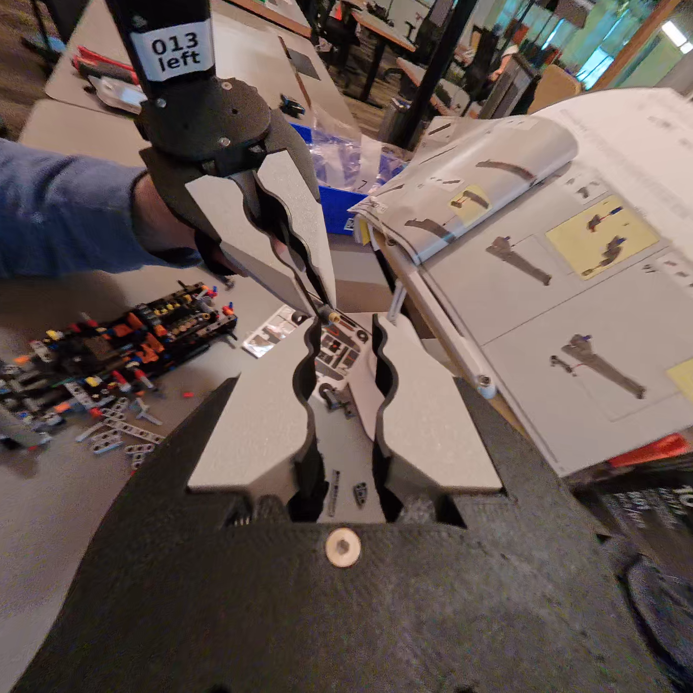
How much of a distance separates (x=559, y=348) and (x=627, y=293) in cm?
7.4

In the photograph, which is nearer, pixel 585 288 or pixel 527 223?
pixel 585 288

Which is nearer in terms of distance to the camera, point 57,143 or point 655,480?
point 655,480

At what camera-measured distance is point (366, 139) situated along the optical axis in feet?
1.699

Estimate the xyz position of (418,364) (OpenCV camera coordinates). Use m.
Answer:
(0.025, 0.006, 0.099)

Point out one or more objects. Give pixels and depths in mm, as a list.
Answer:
- sticker sheet [337,352]: 448 mm
- blue bin [337,210]: 559 mm
- open instruction book [562,300]: 276 mm

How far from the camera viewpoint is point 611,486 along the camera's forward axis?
0.313 meters

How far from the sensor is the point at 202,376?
358mm

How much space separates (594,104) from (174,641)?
1.783ft

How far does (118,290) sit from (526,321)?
482mm

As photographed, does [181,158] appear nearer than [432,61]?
Yes

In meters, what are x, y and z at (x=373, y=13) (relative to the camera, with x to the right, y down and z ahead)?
(0.324, -4.017, 3.508)

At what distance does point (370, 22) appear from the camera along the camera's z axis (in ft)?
10.063

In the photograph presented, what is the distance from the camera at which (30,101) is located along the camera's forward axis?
156.4 cm

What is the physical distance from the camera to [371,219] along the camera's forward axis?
377 millimetres

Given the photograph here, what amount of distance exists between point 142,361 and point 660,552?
22.08 inches

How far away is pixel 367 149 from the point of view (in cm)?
52.0

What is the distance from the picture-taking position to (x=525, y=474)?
0.215 ft
